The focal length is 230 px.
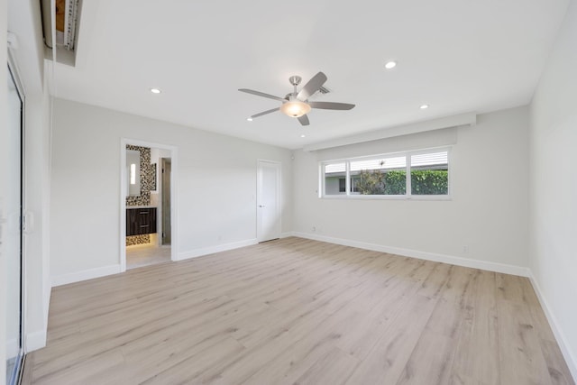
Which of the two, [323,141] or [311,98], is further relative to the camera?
[323,141]

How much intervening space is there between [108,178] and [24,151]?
185cm

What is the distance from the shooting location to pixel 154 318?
2311 mm

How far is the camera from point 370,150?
4949 millimetres

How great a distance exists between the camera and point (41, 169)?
1.85 m

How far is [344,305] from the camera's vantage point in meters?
2.57

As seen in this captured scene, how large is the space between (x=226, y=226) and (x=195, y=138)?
6.32 ft

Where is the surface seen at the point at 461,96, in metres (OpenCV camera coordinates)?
(2.32, -1.28, 3.07)

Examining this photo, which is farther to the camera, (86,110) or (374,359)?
(86,110)

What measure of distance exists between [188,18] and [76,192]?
300 centimetres

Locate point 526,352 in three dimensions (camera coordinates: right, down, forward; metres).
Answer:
(1.90, 1.28, 1.83)

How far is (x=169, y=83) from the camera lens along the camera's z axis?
2680 millimetres

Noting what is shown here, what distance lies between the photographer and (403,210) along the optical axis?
177 inches

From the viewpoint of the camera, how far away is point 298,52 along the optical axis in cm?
209

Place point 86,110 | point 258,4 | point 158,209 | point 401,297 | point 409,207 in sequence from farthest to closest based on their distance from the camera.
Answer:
point 158,209, point 409,207, point 86,110, point 401,297, point 258,4

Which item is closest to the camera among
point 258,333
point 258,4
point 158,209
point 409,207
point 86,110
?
point 258,4

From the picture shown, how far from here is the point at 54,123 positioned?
3.07 meters

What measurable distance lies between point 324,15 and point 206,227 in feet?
13.2

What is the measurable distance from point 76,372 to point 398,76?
3841mm

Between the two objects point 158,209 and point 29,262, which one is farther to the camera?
point 158,209

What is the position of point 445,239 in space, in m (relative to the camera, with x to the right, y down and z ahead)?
(2.76, 0.82, 4.02)

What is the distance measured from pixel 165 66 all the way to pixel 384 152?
13.4 feet

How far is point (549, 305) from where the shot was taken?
2.27 m
